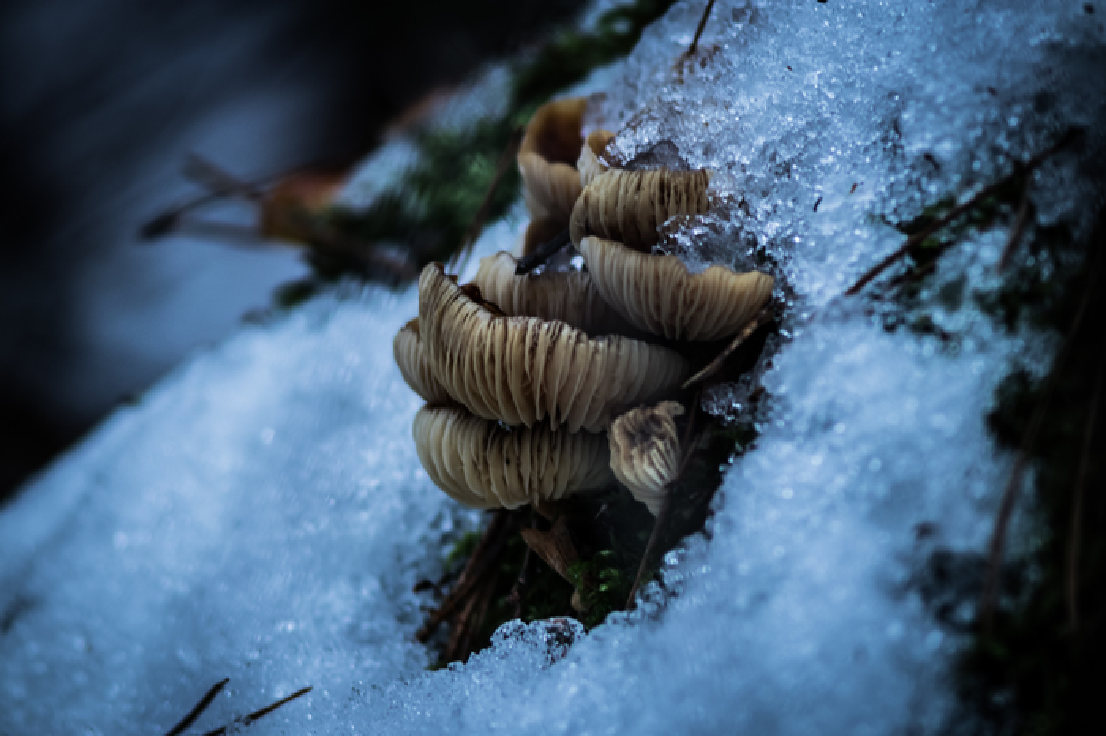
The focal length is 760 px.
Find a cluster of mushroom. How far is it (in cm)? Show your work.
Location: (569, 335)
Opposite edges: (481, 506), (651, 171)
Size in pixels = √((651 − 481)² + (506 − 171)²) = 376 px
Actual size ≈ 4.2 cm
Depth = focal length × actual size ÷ size in pixels = 760 × 4.2 ÷ 376 = 8.5 cm
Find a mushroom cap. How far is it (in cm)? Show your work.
Location: (533, 362)
Opposite edges: (422, 330), (678, 384)
Size in pixels = √((678 − 422)² + (384 − 330)²) = 262 px
Actual size ≈ 2.8 cm
Depth = focal length × actual size ÷ size in pixels = 760 × 2.8 ÷ 262 = 8.1 cm
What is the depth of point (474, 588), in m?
0.11
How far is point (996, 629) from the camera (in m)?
0.06
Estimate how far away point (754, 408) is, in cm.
7.9
